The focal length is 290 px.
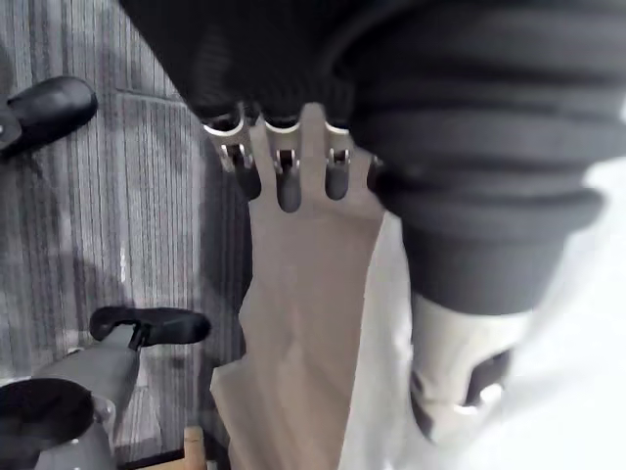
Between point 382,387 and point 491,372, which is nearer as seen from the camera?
point 491,372

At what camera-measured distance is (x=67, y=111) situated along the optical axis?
500 millimetres

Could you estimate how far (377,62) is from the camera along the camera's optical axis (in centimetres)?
5.1

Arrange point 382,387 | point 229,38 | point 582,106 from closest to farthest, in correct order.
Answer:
point 582,106, point 229,38, point 382,387

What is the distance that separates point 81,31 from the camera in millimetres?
519

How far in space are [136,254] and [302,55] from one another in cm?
66.5

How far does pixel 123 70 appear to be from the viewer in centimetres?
55.3

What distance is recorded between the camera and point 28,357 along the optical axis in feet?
1.829

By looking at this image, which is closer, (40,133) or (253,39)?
(253,39)

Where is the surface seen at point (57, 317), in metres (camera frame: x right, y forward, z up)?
(-0.509, 0.570, -0.142)

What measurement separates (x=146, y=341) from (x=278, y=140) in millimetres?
574

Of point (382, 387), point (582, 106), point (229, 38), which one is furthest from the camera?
point (382, 387)

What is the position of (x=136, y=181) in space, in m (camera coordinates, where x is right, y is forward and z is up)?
(-0.368, 0.592, 0.124)

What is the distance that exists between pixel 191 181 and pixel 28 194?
272 millimetres

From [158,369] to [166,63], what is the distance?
0.733m

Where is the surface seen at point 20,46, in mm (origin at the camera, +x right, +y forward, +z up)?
(-511, 488, 335)

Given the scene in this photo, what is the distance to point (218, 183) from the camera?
65.6 cm

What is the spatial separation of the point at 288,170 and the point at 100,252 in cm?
60.1

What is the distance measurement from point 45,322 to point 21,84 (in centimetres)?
42.7

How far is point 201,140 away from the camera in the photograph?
62.9 cm

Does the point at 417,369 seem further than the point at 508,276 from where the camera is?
Yes

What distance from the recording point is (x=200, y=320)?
0.600 metres

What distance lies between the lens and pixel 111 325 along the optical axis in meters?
0.557
